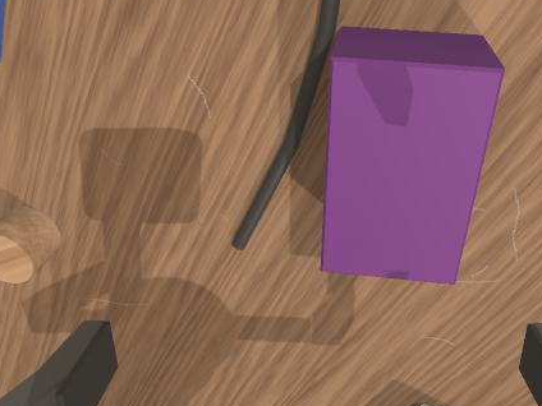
[request] how far is it the spot at pixel [12, 271] to the cylinder located at [17, 244]
[reply] The Euclidean distance from the spot at pixel [12, 271] to the cylinder located at [17, 244] measures 1.8 cm.
[request] how far is it the block located at [404, 150] to the spot at pixel [9, 264]
[reply] The Euclidean distance from the block located at [404, 150] to the spot at pixel [9, 264] measures 19.0 cm.
[request] how far is it the spot at pixel [281, 125] to the spot at pixel [395, 121]
[reply] The Euclidean distance from the spot at pixel [281, 125] to the spot at pixel [395, 121] measures 6.5 cm.
[request] how far is it the spot at pixel [237, 370] to the spot at pixel [249, 129]
[reply] The Euclidean distance from the spot at pixel [237, 370] to the spot at pixel [249, 129] measures 15.0 cm.
[request] By what amount is the cylinder located at [17, 244] deeper than the block located at [404, 150]?
[reply] The cylinder located at [17, 244] is more remote from the camera than the block located at [404, 150] by 8.3 cm.
[request] From this vantage point, how far off is the spot at pixel [12, 271]?
[reply] The distance between the lens and the spot at pixel [12, 271] is 24.6 cm.
